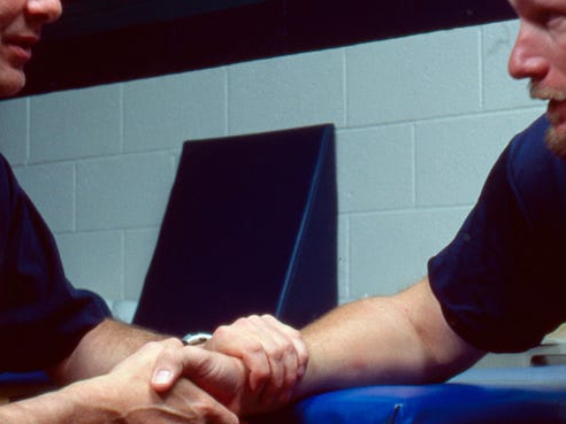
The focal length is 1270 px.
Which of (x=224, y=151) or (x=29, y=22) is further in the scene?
(x=224, y=151)

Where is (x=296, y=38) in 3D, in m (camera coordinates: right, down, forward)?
(0.03, -0.43, 3.10)

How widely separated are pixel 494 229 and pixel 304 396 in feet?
1.12

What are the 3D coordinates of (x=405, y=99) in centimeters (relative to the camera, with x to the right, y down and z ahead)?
(28, -26, 287)

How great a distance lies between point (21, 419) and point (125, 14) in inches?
87.9

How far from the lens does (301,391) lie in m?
1.69

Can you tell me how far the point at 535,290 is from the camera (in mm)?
1698

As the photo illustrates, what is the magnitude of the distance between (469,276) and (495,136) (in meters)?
1.03

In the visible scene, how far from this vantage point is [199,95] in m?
3.32

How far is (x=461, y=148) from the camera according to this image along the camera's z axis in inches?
108

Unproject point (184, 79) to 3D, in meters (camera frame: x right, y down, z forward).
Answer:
(-0.26, -0.35, 3.36)

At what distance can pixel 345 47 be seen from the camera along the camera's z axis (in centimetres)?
300

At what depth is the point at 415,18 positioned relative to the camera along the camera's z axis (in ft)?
9.37

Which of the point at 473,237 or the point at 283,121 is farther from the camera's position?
the point at 283,121

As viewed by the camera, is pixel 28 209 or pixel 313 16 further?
pixel 313 16

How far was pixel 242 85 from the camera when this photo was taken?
322 cm

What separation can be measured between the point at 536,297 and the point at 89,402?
2.00ft

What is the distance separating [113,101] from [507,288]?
205 centimetres

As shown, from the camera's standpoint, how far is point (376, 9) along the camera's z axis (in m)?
2.94

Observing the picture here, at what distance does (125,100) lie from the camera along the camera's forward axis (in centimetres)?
351

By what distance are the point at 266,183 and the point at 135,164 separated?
0.57 metres
